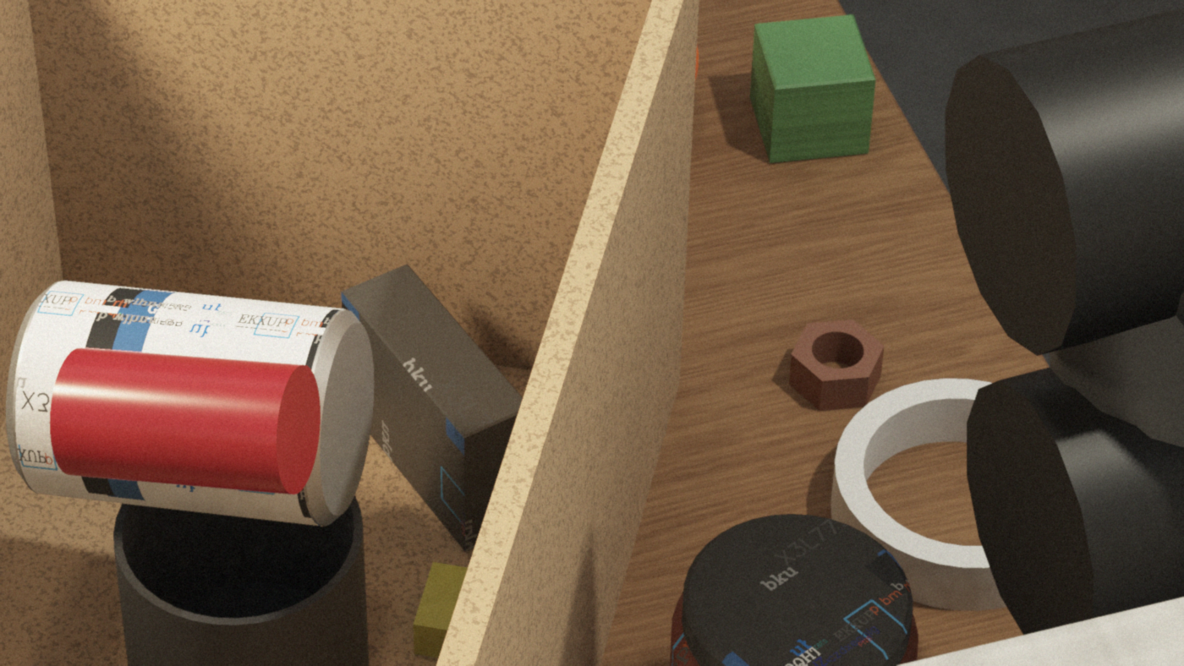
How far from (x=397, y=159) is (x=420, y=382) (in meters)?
0.09

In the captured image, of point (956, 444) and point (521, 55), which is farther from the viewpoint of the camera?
point (956, 444)

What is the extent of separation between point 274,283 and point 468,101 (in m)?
0.14

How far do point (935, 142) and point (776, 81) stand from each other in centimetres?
124.4

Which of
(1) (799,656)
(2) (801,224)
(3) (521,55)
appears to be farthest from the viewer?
(2) (801,224)

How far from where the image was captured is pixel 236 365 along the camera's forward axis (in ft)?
3.65

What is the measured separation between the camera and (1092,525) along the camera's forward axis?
103.8cm

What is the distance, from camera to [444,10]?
1.25m

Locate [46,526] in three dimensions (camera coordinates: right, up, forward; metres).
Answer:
(-0.205, -0.073, 1.301)

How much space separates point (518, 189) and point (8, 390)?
0.23m

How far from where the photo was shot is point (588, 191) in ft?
4.24

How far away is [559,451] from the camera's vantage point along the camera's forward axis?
1.07 m

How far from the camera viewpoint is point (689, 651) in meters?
1.16

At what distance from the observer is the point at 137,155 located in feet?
4.36

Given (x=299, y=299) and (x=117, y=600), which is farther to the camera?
(x=299, y=299)

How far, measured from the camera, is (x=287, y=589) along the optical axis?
1276 millimetres

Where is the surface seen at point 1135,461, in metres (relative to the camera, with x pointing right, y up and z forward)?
(0.164, -0.039, 1.045)
